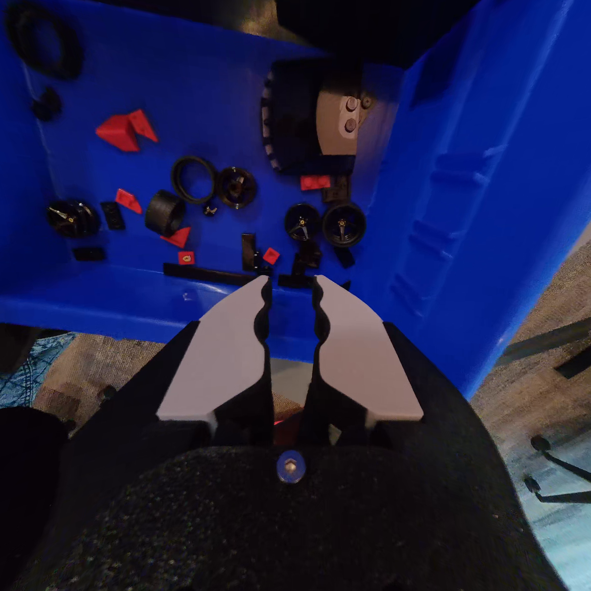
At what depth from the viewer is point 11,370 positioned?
271mm

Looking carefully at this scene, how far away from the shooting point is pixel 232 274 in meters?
0.17

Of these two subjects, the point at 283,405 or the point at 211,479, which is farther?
the point at 283,405

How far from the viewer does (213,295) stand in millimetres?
161

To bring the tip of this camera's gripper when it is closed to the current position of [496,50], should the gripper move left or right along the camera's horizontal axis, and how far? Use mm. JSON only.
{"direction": "right", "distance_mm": 59}

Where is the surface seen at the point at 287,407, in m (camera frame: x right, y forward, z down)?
(-0.018, 0.560, 0.253)

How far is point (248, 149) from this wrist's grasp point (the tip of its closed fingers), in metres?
0.07

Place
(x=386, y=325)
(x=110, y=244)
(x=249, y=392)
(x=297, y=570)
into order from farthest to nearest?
(x=110, y=244) → (x=386, y=325) → (x=249, y=392) → (x=297, y=570)

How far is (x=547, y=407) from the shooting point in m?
1.19

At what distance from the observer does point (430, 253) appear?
0.09 metres

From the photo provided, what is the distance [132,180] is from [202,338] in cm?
11.7

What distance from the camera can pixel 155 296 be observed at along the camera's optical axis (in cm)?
14.7

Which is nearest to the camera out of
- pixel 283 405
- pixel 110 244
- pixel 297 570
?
pixel 297 570

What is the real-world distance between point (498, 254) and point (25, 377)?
0.61m

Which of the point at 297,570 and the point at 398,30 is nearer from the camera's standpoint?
the point at 297,570

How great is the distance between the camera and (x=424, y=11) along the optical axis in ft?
0.27

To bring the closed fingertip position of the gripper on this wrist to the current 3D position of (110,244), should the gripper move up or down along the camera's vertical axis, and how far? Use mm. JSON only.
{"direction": "up", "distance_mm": 24}

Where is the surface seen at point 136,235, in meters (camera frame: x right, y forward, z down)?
(-0.101, 0.158, -0.038)

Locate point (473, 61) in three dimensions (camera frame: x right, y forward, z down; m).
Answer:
(0.057, 0.079, -0.075)

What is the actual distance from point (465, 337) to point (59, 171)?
0.21 m

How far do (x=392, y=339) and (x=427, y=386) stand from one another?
1.9cm

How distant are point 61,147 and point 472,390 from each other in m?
0.22

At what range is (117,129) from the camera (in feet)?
0.41

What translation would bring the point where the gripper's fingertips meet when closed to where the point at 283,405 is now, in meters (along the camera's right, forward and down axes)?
(-0.027, 0.421, 0.259)

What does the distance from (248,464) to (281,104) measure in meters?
0.14

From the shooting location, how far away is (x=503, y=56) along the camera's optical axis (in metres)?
0.07

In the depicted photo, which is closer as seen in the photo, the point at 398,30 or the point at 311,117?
the point at 398,30
